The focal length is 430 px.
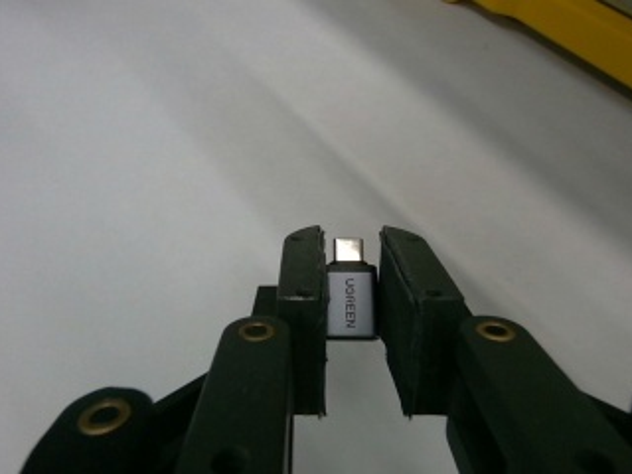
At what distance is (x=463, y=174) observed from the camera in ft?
0.519

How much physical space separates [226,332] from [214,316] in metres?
0.067

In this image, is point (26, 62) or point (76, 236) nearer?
point (76, 236)

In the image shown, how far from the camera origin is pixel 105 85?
181mm

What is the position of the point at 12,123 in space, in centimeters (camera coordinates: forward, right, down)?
(17.2, -12.3, -4.6)

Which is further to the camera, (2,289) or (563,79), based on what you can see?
(563,79)

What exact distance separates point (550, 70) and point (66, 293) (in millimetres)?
207

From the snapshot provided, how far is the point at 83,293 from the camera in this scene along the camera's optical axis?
5.45 inches

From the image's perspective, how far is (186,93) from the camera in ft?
0.587

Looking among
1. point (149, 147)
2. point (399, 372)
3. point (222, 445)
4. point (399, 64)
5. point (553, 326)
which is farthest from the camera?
point (399, 64)

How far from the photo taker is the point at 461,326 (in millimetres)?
70

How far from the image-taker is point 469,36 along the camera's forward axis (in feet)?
0.634

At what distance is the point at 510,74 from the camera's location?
18.2cm

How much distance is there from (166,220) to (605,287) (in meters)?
0.148

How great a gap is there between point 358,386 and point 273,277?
0.043m

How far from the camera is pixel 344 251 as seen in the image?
0.312ft

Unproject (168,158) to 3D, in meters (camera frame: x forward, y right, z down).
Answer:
(0.163, -0.056, -0.030)

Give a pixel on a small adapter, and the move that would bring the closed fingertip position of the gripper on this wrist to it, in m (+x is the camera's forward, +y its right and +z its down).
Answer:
(350, 297), offset (-0.025, -0.002, 0.006)
